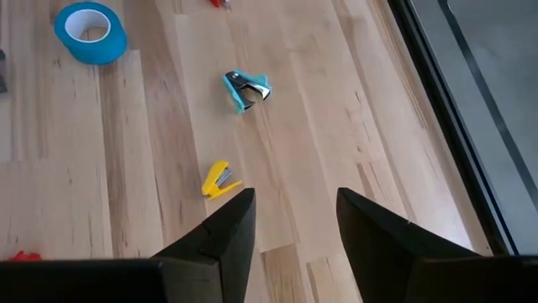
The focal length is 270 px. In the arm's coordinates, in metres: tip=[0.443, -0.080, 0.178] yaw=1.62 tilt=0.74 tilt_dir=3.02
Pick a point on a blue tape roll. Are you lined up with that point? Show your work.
Blue tape roll: at (82, 16)
Spot straight below the gripper: (256, 233)
Gap right in the picture ~ -0.199 m
Gap up in the picture ~ 0.217 m
Picture right, in the arm's axes = (cos(yaw), sin(yaw)) = (cos(1.62), sin(1.62)) = (-0.049, 0.999)
Picture up, in the arm's axes = (-sin(yaw), cos(yaw)) = (-0.999, -0.049)
Move = gap right * picture right + gap up * picture up = -0.199 * (-0.049, 0.999) + 0.217 * (-0.999, -0.049) = (-0.207, -0.209) m
Target = tip + move = (0.443, -0.080) + (-0.207, -0.209) = (0.236, -0.289) m
Length of the move = sqrt((-0.207)**2 + (-0.209)**2) = 0.294 m
Lined up (within 0.02 m)? 0.294 >= 0.02, so no
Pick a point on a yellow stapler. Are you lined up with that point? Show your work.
Yellow stapler: at (219, 173)
Spot straight below the gripper: (256, 233)
Gap right in the picture ~ -0.040 m
Gap up in the picture ~ 0.055 m
Picture right, in the arm's axes = (cos(yaw), sin(yaw)) = (cos(1.62), sin(1.62)) = (-0.049, 0.999)
Picture up, in the arm's axes = (-sin(yaw), cos(yaw)) = (-0.999, -0.049)
Move = gap right * picture right + gap up * picture up = -0.040 * (-0.049, 0.999) + 0.055 * (-0.999, -0.049) = (-0.053, -0.043) m
Target = tip + move = (0.443, -0.080) + (-0.053, -0.043) = (0.390, -0.123) m
Length of the move = sqrt((-0.053)**2 + (-0.043)**2) = 0.068 m
Lined up (within 0.02 m)? 0.068 >= 0.02, so no
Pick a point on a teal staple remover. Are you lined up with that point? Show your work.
Teal staple remover: at (239, 81)
Spot straight below the gripper: (256, 233)
Gap right in the picture ~ -0.026 m
Gap up in the picture ~ 0.165 m
Picture right, in the arm's axes = (cos(yaw), sin(yaw)) = (cos(1.62), sin(1.62)) = (-0.049, 0.999)
Picture up, in the arm's axes = (-sin(yaw), cos(yaw)) = (-0.999, -0.049)
Move = gap right * picture right + gap up * picture up = -0.026 * (-0.049, 0.999) + 0.165 * (-0.999, -0.049) = (-0.164, -0.034) m
Target = tip + move = (0.443, -0.080) + (-0.164, -0.034) = (0.279, -0.114) m
Length of the move = sqrt((-0.164)**2 + (-0.034)**2) = 0.167 m
Lined up (within 0.02 m)? 0.167 >= 0.02, so no
